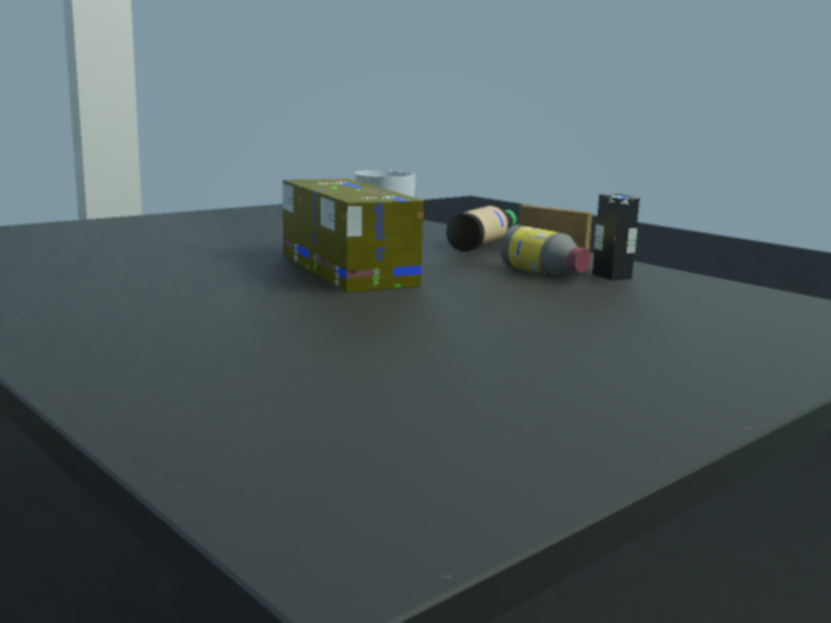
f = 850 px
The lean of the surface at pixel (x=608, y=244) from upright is 1°.
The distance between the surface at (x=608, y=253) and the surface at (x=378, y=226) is 0.303 meters.
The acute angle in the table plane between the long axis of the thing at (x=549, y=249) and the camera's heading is 41°.
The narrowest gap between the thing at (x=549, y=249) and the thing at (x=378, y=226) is 0.143 meters.
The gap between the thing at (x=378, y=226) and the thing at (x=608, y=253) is 0.242 meters.
